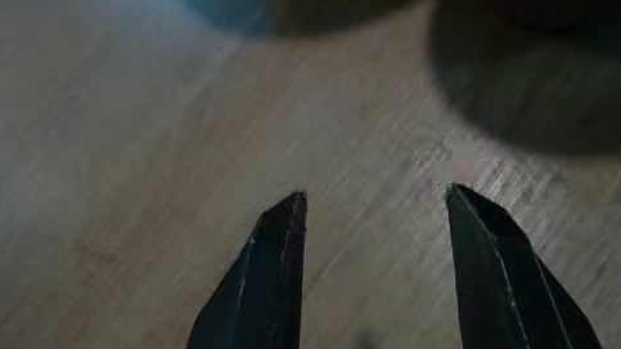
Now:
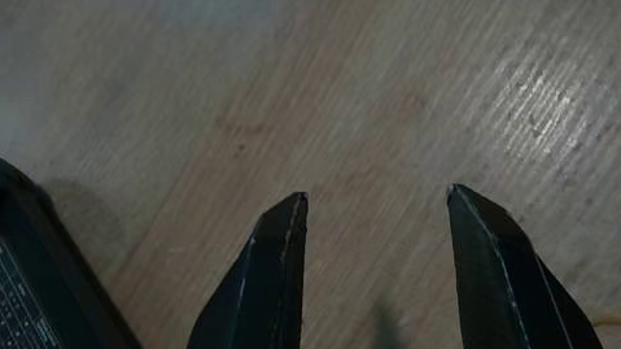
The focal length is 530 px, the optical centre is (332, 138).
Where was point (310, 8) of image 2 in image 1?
[181, 145]
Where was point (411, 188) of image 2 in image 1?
hidden
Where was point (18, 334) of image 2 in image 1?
out of view
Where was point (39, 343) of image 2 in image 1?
out of view
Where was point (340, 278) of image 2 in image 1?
out of view
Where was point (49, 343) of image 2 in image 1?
out of view
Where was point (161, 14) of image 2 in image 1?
[47, 119]
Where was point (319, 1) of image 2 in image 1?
[190, 140]
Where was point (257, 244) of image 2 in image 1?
on the gripper
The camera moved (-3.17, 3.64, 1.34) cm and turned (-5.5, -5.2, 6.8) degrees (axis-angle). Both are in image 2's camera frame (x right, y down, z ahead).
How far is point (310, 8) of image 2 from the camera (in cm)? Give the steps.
Same point in image 1: (181, 145)
Lens distortion: small
Without the rotation = (181, 145) rotated by (5.5, 5.2, -6.8) degrees = (230, 109)
Shift in y = 109 − 8 = 101 px
Pixels from centre = 109 − 138 = -29 px
Depth = (focal length × move down − pixels from centre × move ahead) / shift = (530 × 3.64 − (-29) × 1.34) / 101 = (1929.2 − (-38.86)) / 101 = 1968.06 / 101 = 19.5 cm
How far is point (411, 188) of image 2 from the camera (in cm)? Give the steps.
Same point in image 1: hidden, so can't triangulate
Estimated depth ≈ 15.6 cm
